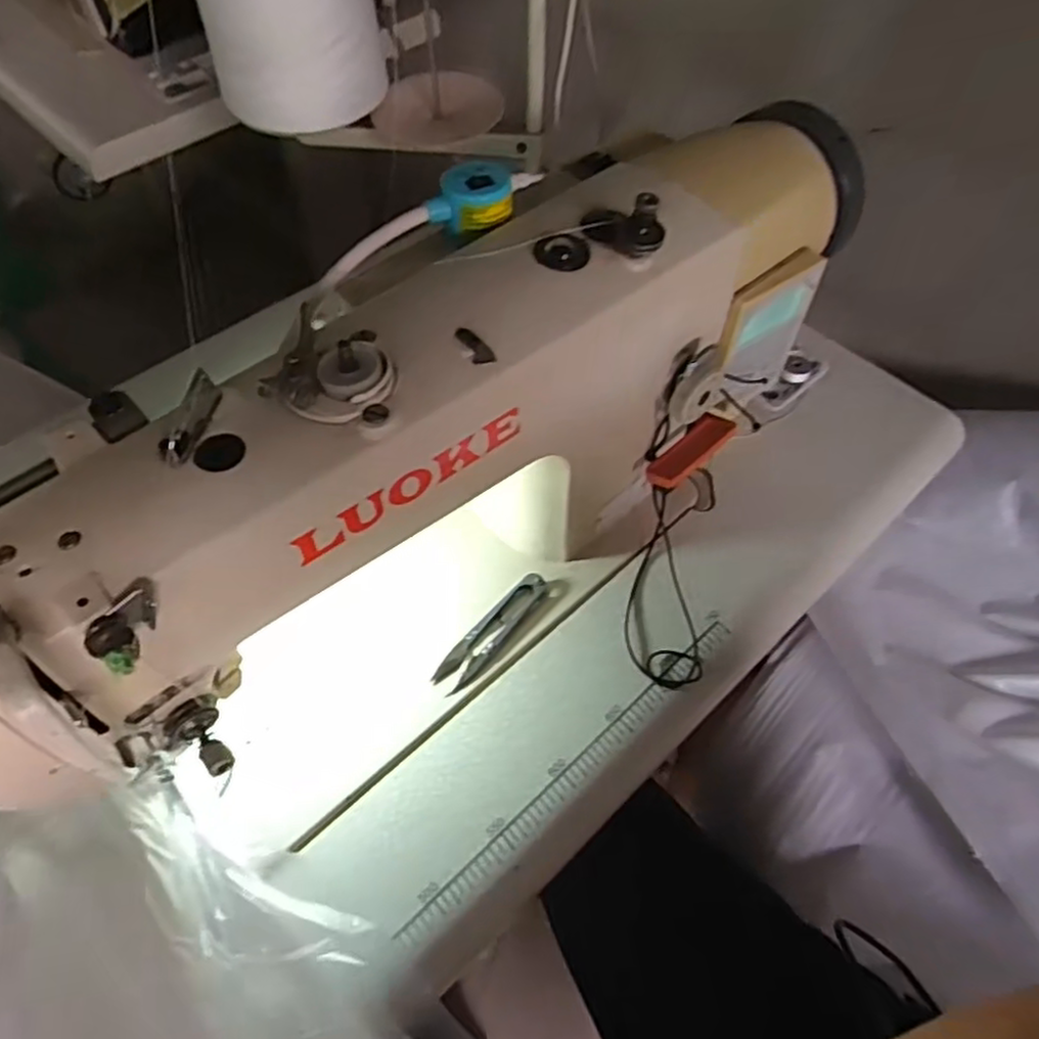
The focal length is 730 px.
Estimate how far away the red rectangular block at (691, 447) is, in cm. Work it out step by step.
Opposite edges: (652, 486), (726, 418)
Physical size ≈ 6.8 cm
Size in pixels = √((726 − 652)² + (486 − 418)²) = 100 px
Distance from the camera = focal length × physical size / size in pixels = 730 × 6.8 / 100 = 49.6 cm
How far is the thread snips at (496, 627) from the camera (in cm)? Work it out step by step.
Opposite edges: (541, 575), (435, 685)
Physical size ≈ 10.3 cm
Size in pixels = √((541 − 435)² + (685 − 575)²) = 153 px
Distance from the camera = focal length × physical size / size in pixels = 730 × 10.3 / 153 = 49.1 cm
